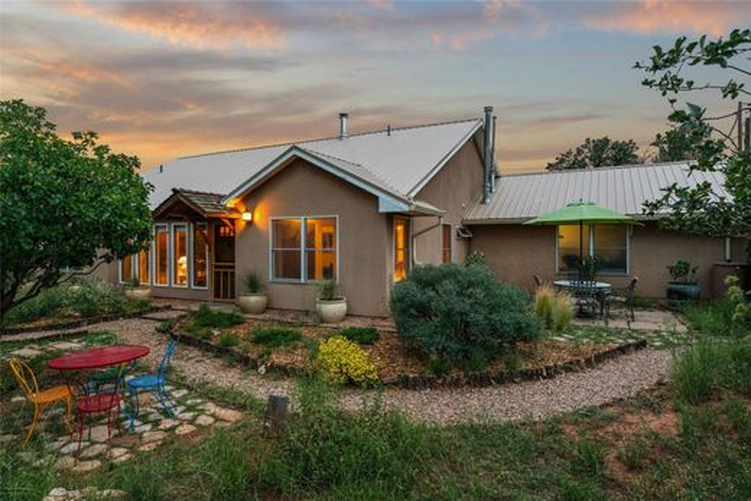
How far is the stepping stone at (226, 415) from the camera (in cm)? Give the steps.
Endpoints: (213, 411), (241, 418)
Actual span ≈ 34.7 cm
Apparent span = √((241 - 213)² + (418 - 411)²) = 29 px
Focal length ≈ 400 px
Depth = focal length × actual span / apparent span = 400 × 34.7 / 29 = 478.6 cm
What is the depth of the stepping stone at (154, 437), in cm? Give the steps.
Endpoints: (141, 438), (165, 435)
Actual span ≈ 25.1 cm
Apparent span = √((165 - 141)² + (438 - 435)²) = 24 px
Depth = focal length × actual span / apparent span = 400 × 25.1 / 24 = 418.3 cm
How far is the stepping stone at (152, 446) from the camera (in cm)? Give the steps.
Endpoints: (138, 448), (161, 444)
Actual span ≈ 23.5 cm
Apparent span = √((161 - 138)² + (448 - 444)²) = 23 px
Depth = focal length × actual span / apparent span = 400 × 23.5 / 23 = 408.7 cm
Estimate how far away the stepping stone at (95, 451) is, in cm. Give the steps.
Endpoints: (80, 456), (107, 445)
Actual span ≈ 29.1 cm
Apparent span = √((107 - 80)² + (456 - 445)²) = 29 px
Depth = focal length × actual span / apparent span = 400 × 29.1 / 29 = 401.4 cm
